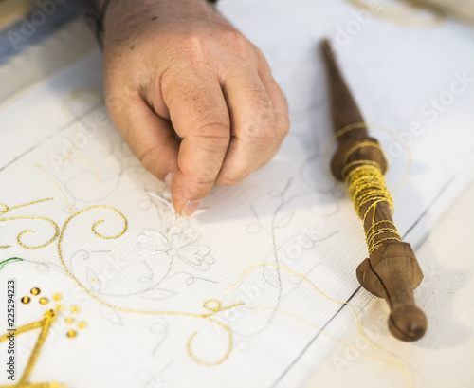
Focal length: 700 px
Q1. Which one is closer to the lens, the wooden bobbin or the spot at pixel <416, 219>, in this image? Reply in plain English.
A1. Between the wooden bobbin and the spot at pixel <416, 219>, the one more in the foreground is the wooden bobbin.

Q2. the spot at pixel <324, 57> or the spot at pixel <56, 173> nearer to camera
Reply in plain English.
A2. Of the spot at pixel <324, 57> and the spot at pixel <56, 173>, the camera is closer to the spot at pixel <56, 173>.

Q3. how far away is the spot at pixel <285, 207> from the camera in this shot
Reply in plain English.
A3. From the viewpoint of this photo, the spot at pixel <285, 207> is 43.9 cm away.

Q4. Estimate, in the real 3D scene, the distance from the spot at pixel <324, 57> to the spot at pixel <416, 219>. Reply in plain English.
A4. A string stretched from the spot at pixel <324, 57> to the spot at pixel <416, 219> would measure 16.6 cm.

